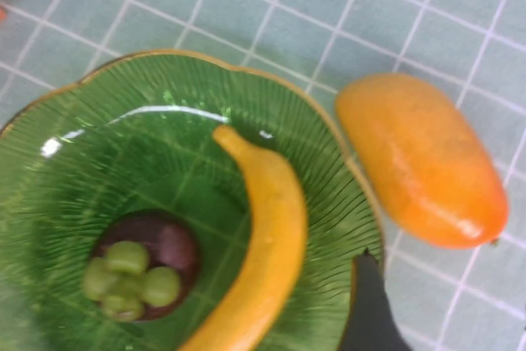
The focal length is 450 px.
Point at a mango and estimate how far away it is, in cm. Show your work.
Location: (420, 160)
Opposite edges: (382, 74), (470, 248)
Apparent size = √((470 - 382)² + (248 - 74)²) = 195 px
Actual size ≈ 11.4 cm
Depth = focal length × actual size / apparent size = 450 × 11.4 / 195 = 26.3 cm
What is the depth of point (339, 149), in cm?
26.8
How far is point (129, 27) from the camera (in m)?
0.327
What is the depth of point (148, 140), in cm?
31.0
